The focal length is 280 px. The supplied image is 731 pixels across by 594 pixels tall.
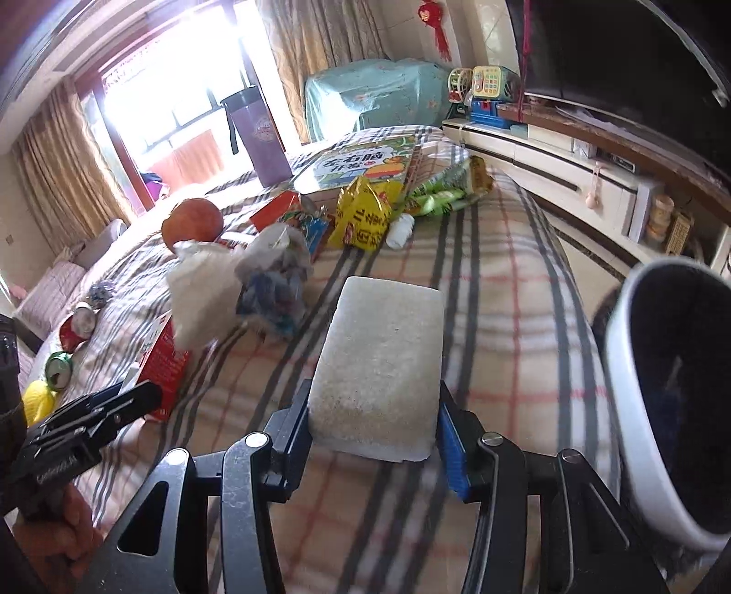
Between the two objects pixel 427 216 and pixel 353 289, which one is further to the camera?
pixel 427 216

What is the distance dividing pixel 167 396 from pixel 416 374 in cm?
16.8

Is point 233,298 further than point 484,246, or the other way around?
point 484,246

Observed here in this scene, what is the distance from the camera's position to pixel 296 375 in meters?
0.156

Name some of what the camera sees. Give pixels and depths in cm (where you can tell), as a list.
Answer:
- green can (60, 365)
- yellow snack bag (360, 219): 21.2 cm
- white-rimmed bin (640, 365)

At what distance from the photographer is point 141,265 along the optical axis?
1.251ft

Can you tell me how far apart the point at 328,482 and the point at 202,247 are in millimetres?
156

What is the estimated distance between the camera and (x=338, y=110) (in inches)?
55.77

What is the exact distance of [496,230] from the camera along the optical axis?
198mm

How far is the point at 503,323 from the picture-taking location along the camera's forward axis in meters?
0.146

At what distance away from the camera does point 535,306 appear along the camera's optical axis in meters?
0.143

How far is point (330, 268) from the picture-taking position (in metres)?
0.222

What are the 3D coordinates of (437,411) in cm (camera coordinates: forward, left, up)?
(9.8, -2.5, -3.6)

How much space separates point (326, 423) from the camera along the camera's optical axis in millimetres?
95

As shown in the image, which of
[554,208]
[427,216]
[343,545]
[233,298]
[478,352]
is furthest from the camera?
[554,208]

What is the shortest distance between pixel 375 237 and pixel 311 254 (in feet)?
0.190

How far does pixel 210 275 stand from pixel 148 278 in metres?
0.301

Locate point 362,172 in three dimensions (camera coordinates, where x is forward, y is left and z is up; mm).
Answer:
(296, 10, 163)
